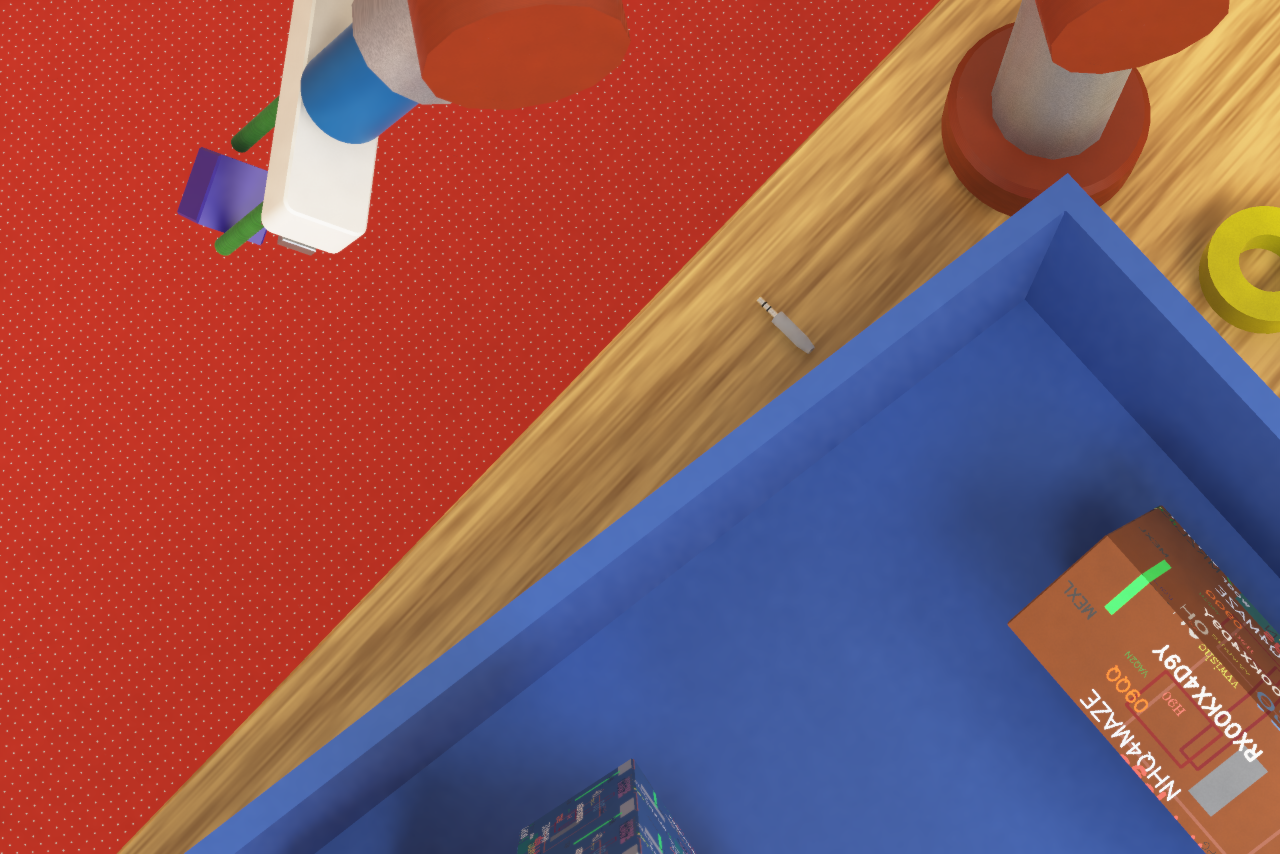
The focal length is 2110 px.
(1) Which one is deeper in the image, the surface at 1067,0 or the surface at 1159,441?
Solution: surface at 1159,441
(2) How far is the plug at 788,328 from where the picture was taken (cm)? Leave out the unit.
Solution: 109.8
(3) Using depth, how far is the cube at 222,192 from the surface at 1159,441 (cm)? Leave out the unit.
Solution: 48.4
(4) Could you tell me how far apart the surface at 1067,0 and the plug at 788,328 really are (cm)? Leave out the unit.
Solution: 24.9
